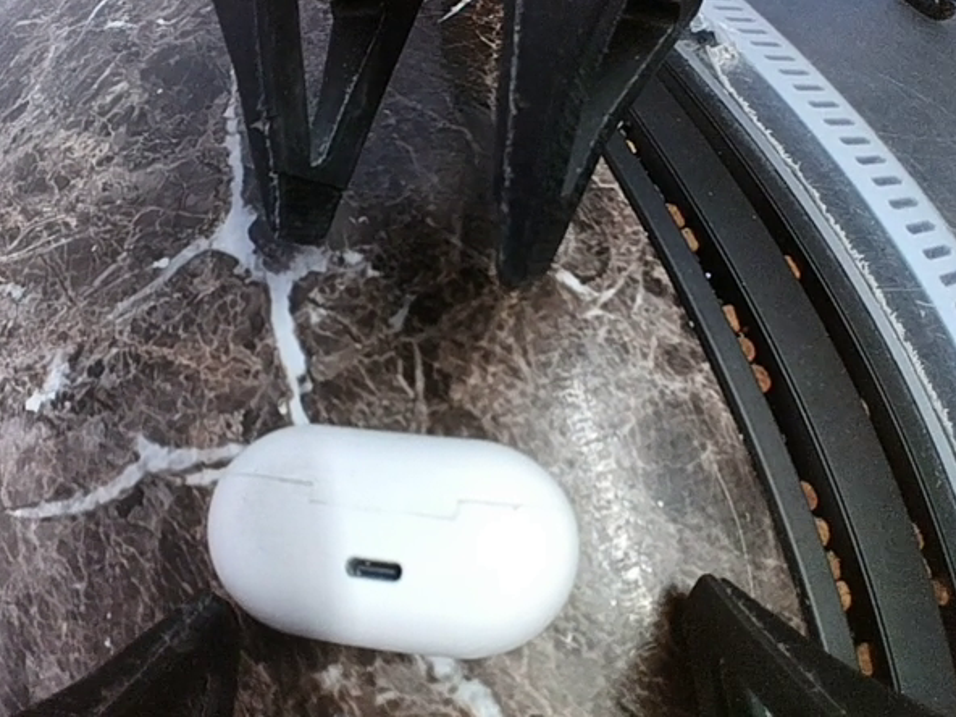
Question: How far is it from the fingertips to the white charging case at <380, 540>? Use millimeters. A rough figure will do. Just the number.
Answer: 27

